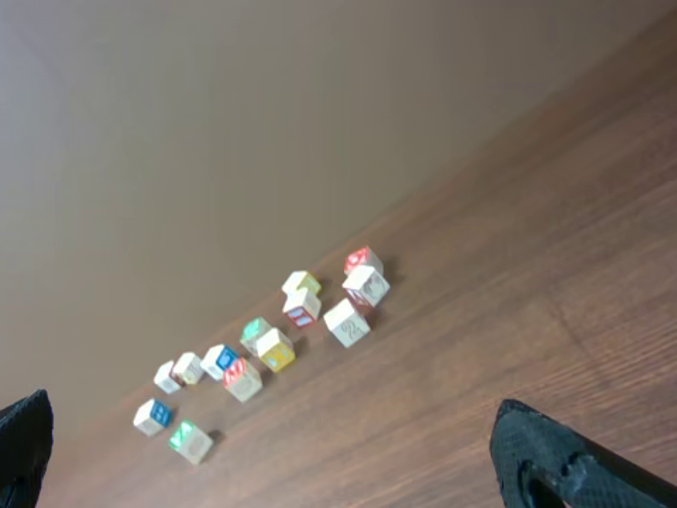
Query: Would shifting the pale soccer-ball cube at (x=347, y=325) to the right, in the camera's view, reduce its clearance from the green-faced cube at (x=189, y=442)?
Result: No.
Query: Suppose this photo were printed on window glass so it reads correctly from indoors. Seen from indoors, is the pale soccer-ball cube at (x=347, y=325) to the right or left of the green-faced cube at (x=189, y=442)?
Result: Right.
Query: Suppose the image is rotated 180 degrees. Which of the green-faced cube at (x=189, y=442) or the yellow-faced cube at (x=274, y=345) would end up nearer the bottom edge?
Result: The yellow-faced cube.
